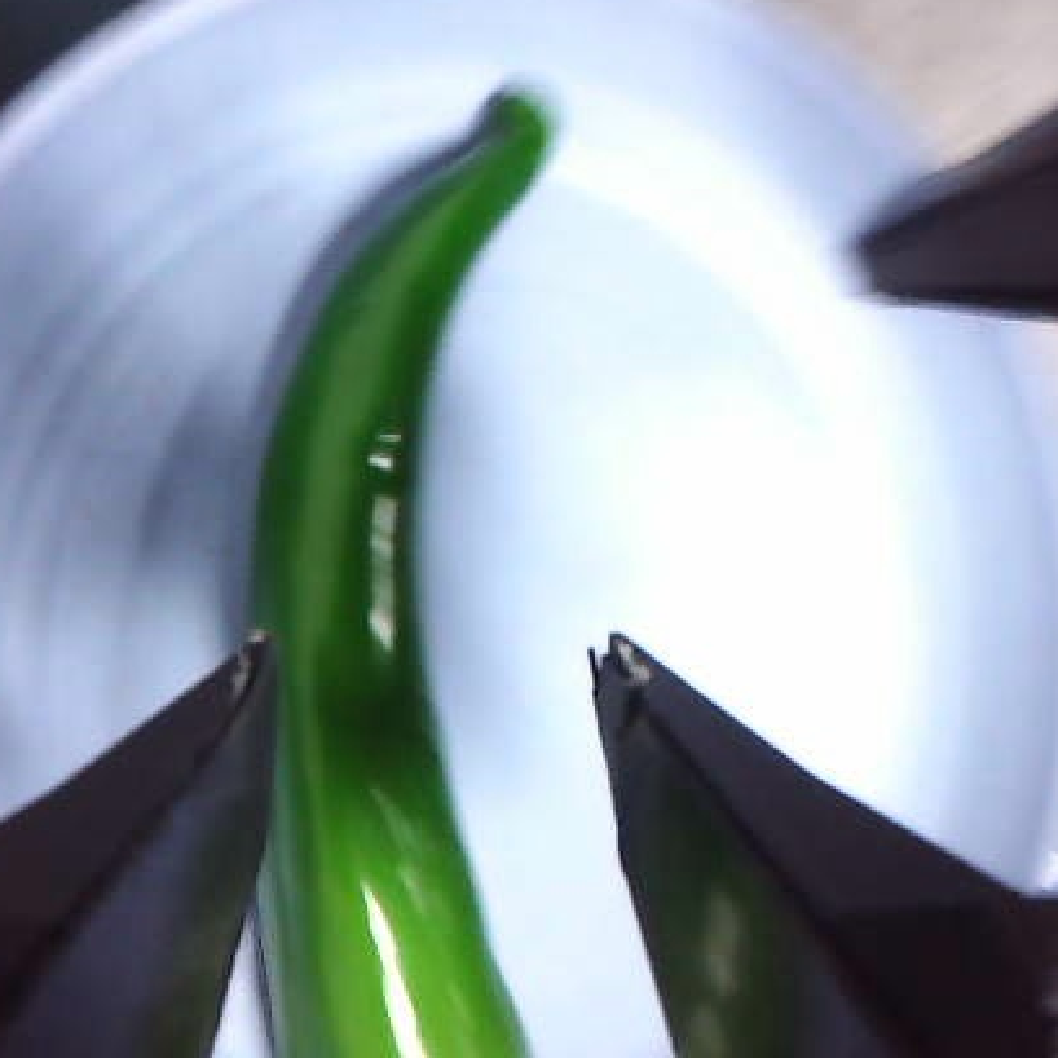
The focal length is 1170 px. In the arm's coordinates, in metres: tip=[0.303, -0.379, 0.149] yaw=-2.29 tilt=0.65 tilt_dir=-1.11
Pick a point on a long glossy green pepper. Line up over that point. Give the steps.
Long glossy green pepper: pixel (378, 953)
Where the gripper would land: (321, 693)
Gap right in the picture ≈ 0.011 m
Gap up in the picture ≈ -0.043 m
Picture right, in the arm's axes = (cos(yaw), sin(yaw)) = (cos(-2.29), sin(-2.29)) = (-0.659, -0.752)
Picture up, in the arm's axes = (-sin(yaw), cos(yaw)) = (0.752, -0.659)
Move = gap right × picture right + gap up × picture up = 0.011 × (-0.659, -0.752) + (-0.043) × (0.752, -0.659) = (-0.040, 0.020) m
Target = tip + move = (0.303, -0.379) + (-0.040, 0.020) = (0.263, -0.359) m
Length of the move = √((-0.040)² + 0.020²) = 0.045 m
Lined up to begin with (within 0.02 m)? 0.045 ≥ 0.02, so no
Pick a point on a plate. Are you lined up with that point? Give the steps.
Plate: pixel (728, 461)
Where the gripper would land: (321, 693)
Gap right in the picture ≈ 0.086 m
Gap up in the picture ≈ 0.047 m
Picture right, in the arm's axes = (cos(yaw), sin(yaw)) = (cos(-2.29), sin(-2.29)) = (-0.659, -0.752)
Picture up, in the arm's axes = (-sin(yaw), cos(yaw)) = (0.752, -0.659)
Move = gap right × picture right + gap up × picture up = 0.086 × (-0.659, -0.752) + 0.047 × (0.752, -0.659) = (-0.021, -0.096) m
Target = tip + move = (0.303, -0.379) + (-0.021, -0.096) = (0.282, -0.475) m
Length of the move = √((-0.021)² + (-0.096)²) = 0.098 m
Lined up (within 0.02 m)? 0.098 ≥ 0.02, so no
